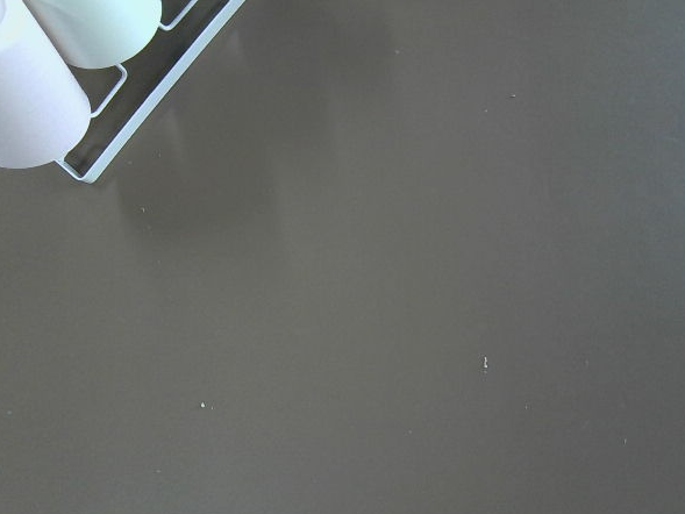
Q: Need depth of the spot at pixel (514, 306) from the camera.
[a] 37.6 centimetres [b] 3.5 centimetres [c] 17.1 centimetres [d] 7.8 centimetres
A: a
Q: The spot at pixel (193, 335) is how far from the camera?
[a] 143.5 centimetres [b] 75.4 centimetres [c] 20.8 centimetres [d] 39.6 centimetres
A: d
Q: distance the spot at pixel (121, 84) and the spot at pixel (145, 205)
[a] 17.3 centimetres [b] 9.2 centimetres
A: b
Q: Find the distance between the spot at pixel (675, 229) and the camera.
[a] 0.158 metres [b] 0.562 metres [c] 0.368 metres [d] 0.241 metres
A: c
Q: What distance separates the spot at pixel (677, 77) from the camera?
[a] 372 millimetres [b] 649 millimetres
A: a
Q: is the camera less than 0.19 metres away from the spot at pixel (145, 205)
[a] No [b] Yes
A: a
